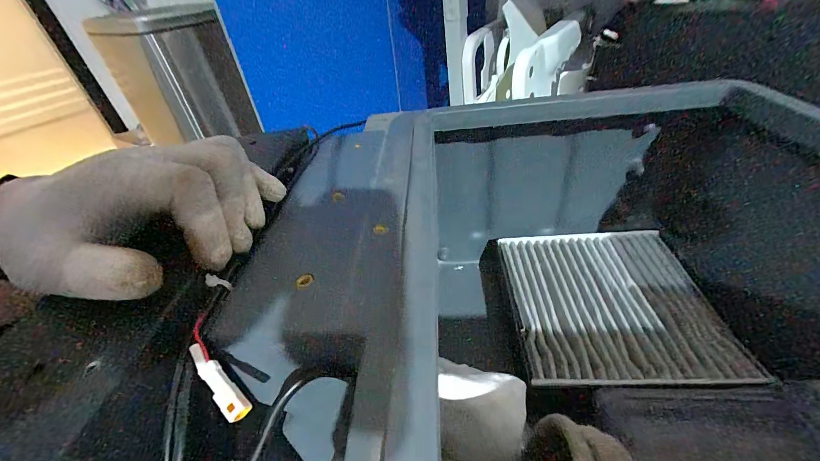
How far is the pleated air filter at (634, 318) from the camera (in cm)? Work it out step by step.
Edges: (528, 379), (772, 377)
True size: about 23.7 cm
Apparent size = sqrt((772 - 528)^2 + (379 - 377)^2) = 244 px
Focal length: about 350 px
Distance = focal length * true size / apparent size = 350 * 23.7 / 244 = 34.0 cm
